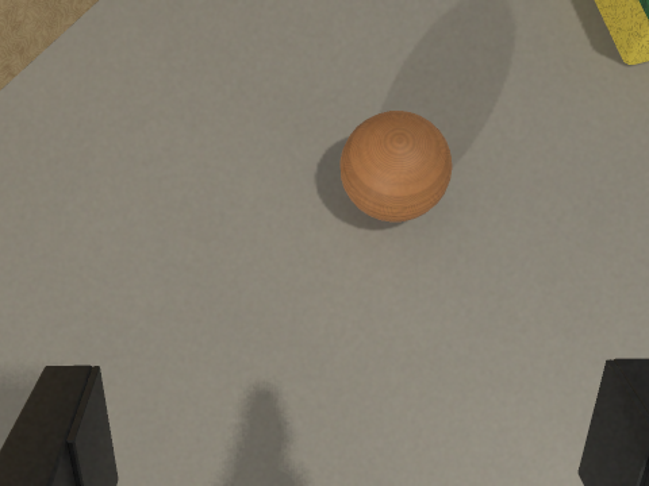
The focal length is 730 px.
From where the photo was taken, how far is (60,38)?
33.4cm

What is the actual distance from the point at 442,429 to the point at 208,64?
0.611ft

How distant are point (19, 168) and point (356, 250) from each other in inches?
5.93

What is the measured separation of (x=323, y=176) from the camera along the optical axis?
0.307m

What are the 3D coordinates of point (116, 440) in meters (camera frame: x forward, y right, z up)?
(0.272, -0.078, -0.075)

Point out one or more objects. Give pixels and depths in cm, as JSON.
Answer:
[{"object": "ball", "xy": [395, 166], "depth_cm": 26.3}]

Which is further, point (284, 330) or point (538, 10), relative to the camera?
point (538, 10)

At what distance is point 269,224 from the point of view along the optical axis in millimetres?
301

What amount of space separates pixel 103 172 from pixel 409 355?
15.0 centimetres

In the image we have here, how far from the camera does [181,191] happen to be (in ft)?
1.006

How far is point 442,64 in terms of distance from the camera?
324mm

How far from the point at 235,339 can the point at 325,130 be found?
3.86 inches

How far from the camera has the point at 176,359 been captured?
0.926 feet

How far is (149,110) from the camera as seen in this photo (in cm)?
32.0

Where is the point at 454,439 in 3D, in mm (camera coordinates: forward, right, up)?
(271, 48, -72)

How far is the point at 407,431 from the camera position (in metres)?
0.272
